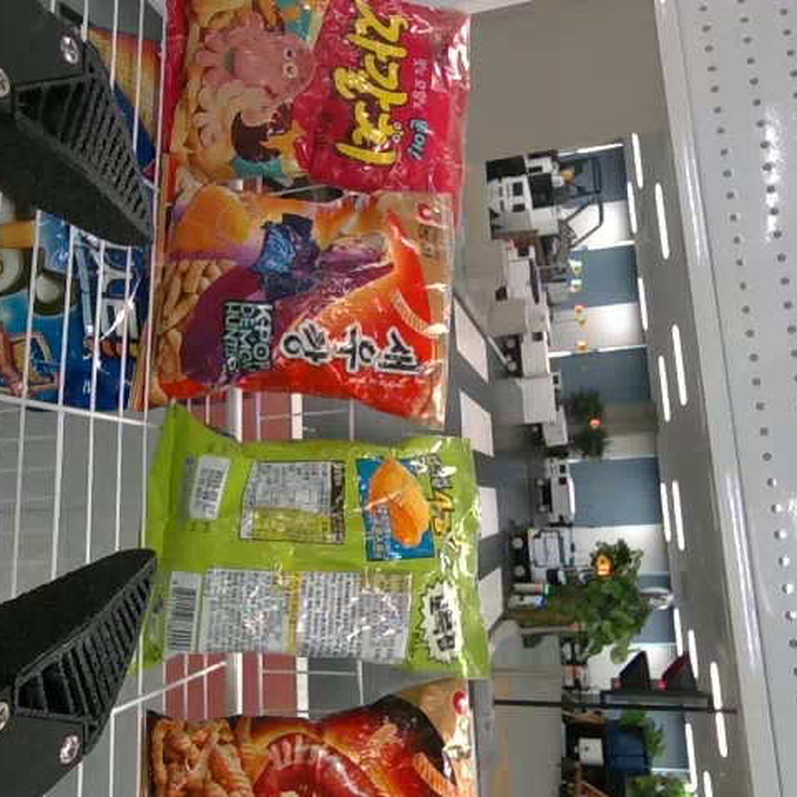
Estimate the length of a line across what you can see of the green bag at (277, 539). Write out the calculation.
Physical size ~ 21.6 cm
Endpoints: (148, 534), (476, 547)
Size in pixels = sqrt((476 - 148)**2 + (547 - 534)**2) = 328 px
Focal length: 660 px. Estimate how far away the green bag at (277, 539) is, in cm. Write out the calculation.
Depth = focal length * physical size / size in pixels = 660 * 21.6 / 328 = 43.5 cm
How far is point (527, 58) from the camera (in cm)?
203.8
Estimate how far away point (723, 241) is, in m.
0.433
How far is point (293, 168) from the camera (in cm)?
46.3
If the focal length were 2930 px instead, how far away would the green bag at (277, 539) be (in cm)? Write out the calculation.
Depth = focal length * physical size / size in pixels = 2930 * 21.6 / 328 = 193.0 cm
